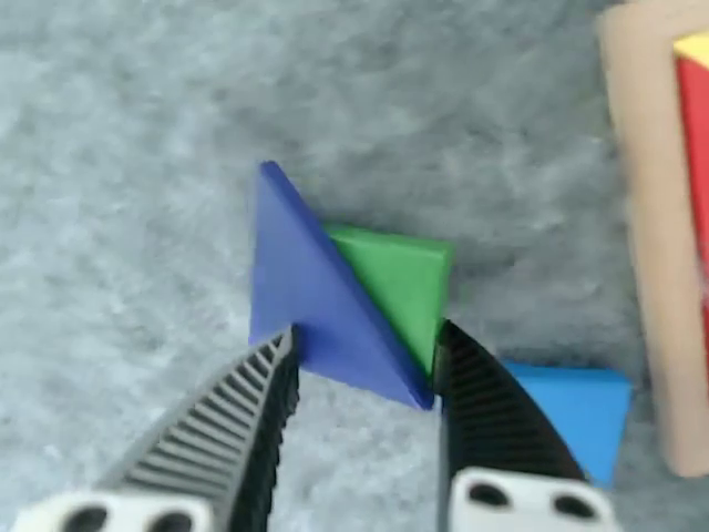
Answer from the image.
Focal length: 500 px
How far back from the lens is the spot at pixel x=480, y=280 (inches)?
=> 5.5 in
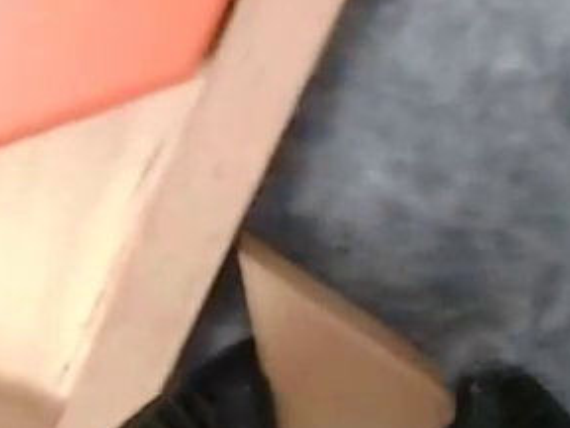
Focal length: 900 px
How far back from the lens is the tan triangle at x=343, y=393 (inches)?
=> 4.5 in
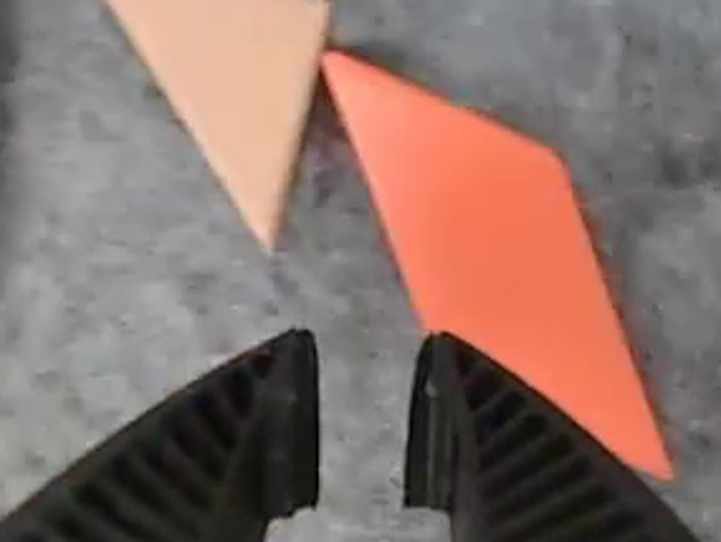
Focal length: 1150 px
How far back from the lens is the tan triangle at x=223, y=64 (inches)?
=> 5.9 in
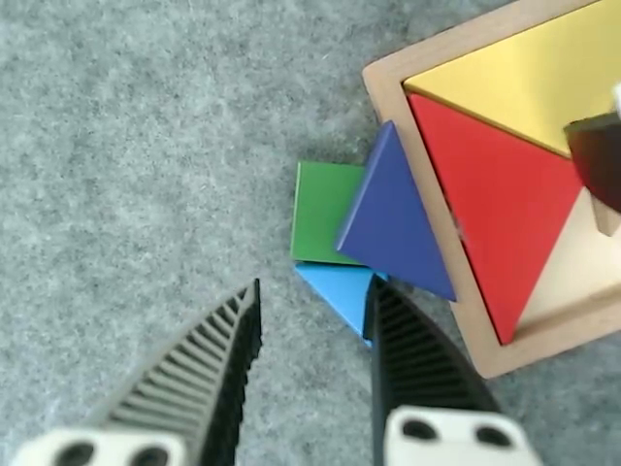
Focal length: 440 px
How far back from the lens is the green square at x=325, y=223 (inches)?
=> 6.0 in
